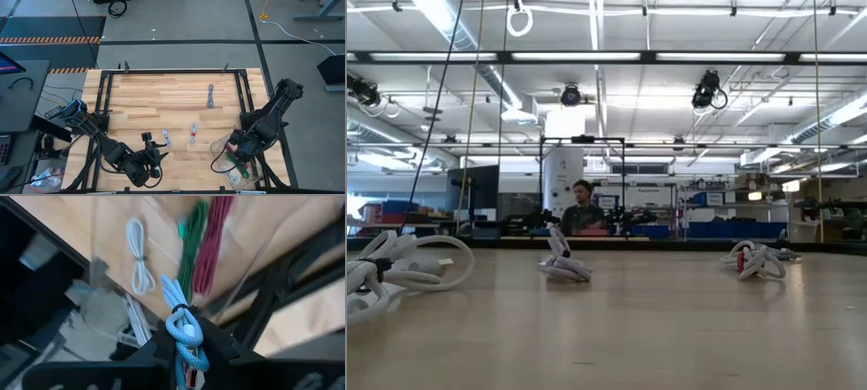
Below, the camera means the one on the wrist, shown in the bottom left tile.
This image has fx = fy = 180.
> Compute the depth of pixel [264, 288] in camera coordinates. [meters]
0.214 meters.
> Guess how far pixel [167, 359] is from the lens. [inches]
2.4 inches.
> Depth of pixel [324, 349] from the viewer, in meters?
0.331 meters.
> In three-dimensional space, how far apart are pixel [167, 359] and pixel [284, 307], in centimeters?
26.9 centimeters.
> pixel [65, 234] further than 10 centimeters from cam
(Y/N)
Y.
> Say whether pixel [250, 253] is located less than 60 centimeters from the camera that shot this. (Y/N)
Y.
